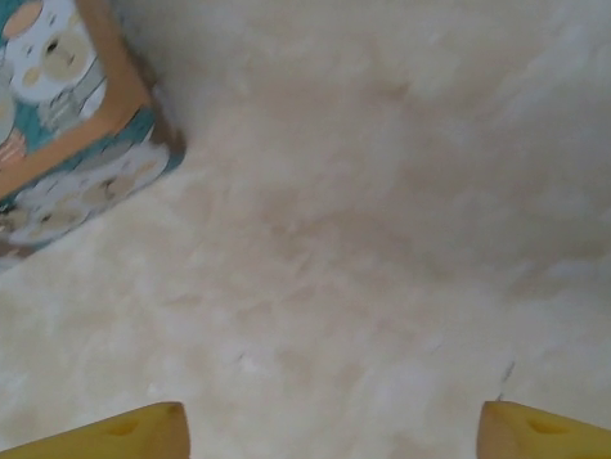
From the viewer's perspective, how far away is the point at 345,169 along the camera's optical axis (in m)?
0.252

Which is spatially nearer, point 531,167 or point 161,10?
point 531,167

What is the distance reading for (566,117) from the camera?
230mm

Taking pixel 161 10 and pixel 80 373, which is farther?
pixel 161 10

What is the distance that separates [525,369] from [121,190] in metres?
0.215

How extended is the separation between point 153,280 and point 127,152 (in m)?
0.068

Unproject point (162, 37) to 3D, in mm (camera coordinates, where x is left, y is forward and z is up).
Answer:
(82, 298, 111)

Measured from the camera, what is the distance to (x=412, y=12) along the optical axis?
0.855 ft

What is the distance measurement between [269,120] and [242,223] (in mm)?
56

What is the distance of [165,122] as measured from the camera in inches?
10.43

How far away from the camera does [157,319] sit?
0.262m

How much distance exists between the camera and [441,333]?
0.224m

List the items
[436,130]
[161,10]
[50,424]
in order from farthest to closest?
[161,10], [50,424], [436,130]

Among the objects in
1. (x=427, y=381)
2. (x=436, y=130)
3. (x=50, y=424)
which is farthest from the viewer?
(x=50, y=424)

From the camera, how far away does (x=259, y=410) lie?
9.40 inches

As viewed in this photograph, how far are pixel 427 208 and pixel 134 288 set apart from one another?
0.513 ft

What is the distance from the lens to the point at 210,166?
0.272 metres

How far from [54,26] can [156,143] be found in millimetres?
64

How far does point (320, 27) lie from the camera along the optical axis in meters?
0.273

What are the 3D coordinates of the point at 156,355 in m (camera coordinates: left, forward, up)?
(0.075, 0.258, -0.064)

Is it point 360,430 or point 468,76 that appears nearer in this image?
point 360,430

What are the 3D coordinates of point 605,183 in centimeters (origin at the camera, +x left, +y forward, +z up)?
(-13.4, 21.9, 2.1)
